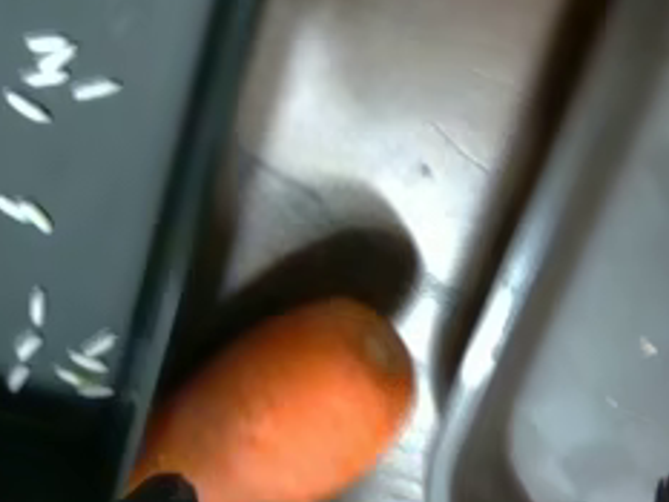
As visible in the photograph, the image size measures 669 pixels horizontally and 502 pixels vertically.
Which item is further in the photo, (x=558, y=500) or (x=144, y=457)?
(x=558, y=500)

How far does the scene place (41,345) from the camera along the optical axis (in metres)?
0.168

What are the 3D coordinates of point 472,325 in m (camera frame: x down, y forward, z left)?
(0.013, 0.161, -0.024)

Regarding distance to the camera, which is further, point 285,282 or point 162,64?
point 285,282

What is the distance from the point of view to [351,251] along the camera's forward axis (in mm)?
155

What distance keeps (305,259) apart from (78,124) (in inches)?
1.63

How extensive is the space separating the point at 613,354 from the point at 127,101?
9.0 cm

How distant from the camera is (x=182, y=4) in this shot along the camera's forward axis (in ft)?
0.435

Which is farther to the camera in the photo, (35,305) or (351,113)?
(35,305)

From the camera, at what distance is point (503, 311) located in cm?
15.7

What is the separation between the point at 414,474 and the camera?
0.180 m

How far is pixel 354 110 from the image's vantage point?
0.142 meters

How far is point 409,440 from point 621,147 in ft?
0.228

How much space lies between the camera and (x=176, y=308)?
16.4 cm

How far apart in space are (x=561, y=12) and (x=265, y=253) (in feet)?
0.203

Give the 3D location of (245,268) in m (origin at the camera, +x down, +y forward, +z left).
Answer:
(0.003, 0.159, 0.014)

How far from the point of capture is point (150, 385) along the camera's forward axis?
0.508 ft

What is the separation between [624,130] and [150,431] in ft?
0.293

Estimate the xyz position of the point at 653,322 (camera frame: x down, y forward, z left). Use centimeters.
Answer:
(1.2, 15.5, -5.4)

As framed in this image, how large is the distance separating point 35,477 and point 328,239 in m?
0.067

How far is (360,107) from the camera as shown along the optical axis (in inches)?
5.58
